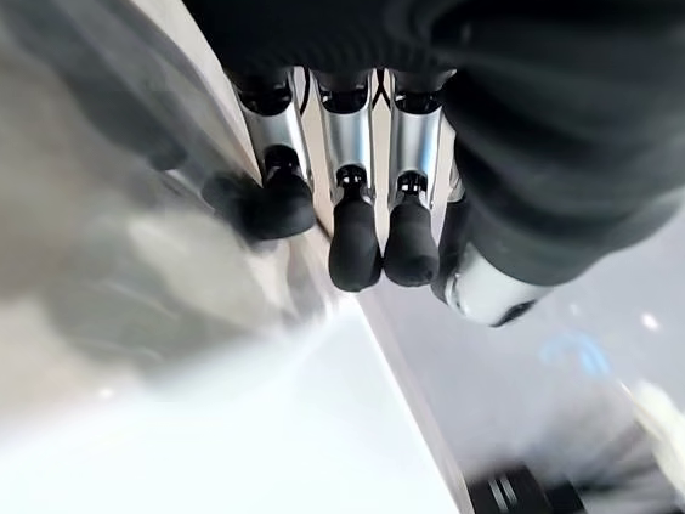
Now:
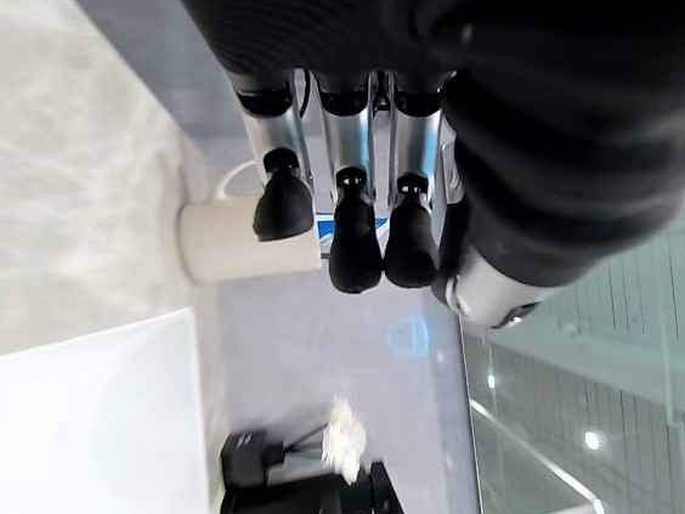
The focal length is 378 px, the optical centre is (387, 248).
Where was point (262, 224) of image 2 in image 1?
on the gripper
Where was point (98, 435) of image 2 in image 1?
out of view
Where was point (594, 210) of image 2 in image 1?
on the gripper
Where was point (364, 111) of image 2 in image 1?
on the gripper
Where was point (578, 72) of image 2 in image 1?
on the gripper
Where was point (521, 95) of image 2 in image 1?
on the gripper
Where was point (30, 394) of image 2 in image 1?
out of view
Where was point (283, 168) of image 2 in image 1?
on the gripper
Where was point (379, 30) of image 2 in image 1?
on the gripper
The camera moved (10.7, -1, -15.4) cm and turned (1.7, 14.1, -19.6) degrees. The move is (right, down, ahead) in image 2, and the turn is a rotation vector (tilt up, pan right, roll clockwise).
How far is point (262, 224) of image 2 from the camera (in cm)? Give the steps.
Same point in image 1: it moves with the camera, so can't triangulate
Estimated depth ≈ 13.5 cm
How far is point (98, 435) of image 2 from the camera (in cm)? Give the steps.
Same point in image 1: out of view, so can't triangulate
Estimated depth ≈ 30.9 cm
